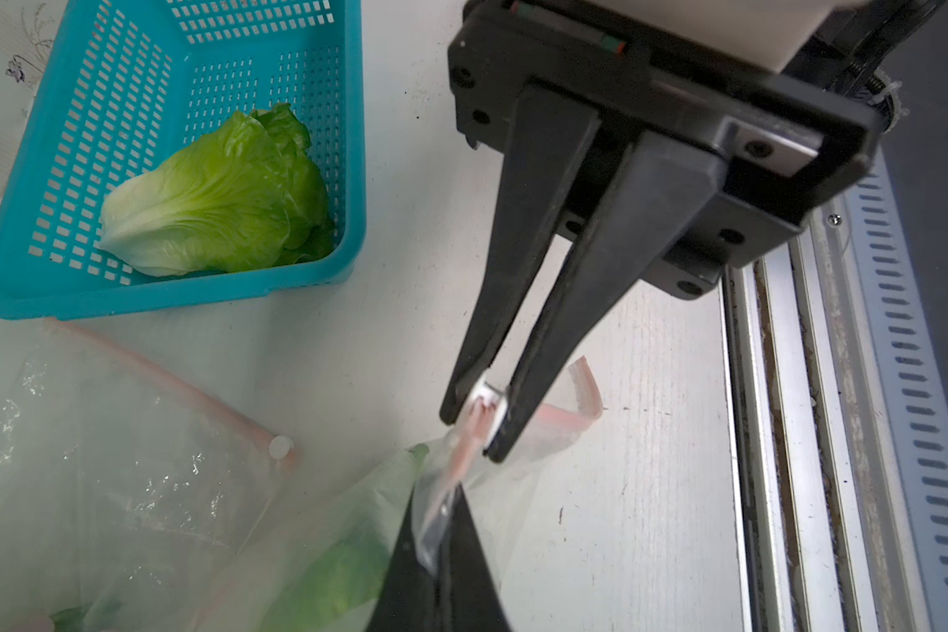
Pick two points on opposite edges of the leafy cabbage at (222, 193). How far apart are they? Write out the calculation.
Actual size ≈ 17.6 cm
Opposite edges: (100, 214), (321, 177)
Size in the image = √((321 − 100)² + (214 − 177)²) = 224 px
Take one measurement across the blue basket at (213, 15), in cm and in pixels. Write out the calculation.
Actual size ≈ 26.3 cm
Opposite edges: (30, 118), (362, 108)
Size in the image = √((362 − 30)² + (118 − 108)²) = 332 px
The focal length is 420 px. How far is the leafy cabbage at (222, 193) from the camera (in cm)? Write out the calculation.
Depth = focal length × actual size / size in the image = 420 × 17.6 / 224 = 33.0 cm
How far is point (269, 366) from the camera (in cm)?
35.0
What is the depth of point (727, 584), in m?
0.28
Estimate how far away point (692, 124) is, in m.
0.10
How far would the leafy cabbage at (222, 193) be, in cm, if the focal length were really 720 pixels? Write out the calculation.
Depth = focal length × actual size / size in the image = 720 × 17.6 / 224 = 56.6 cm
